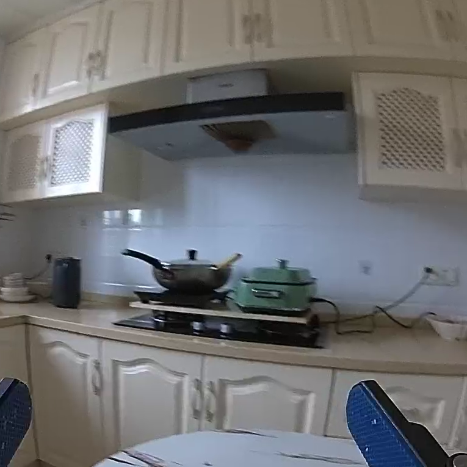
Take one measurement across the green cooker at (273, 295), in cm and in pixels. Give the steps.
Actual size ≈ 14.3 cm
Edges: (273, 314), (275, 267)
Size in pixels = √((275 - 273)² + (314 - 267)²) = 47 px
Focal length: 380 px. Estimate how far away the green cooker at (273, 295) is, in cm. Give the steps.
Distance = focal length × actual size / size in pixels = 380 × 14.3 / 47 = 115.6 cm
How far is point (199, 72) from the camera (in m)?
1.256
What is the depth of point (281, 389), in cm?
102.3
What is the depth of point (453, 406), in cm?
81.1
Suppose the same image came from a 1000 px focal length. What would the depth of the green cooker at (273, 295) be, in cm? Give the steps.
Distance = focal length × actual size / size in pixels = 1000 × 14.3 / 47 = 304.3 cm
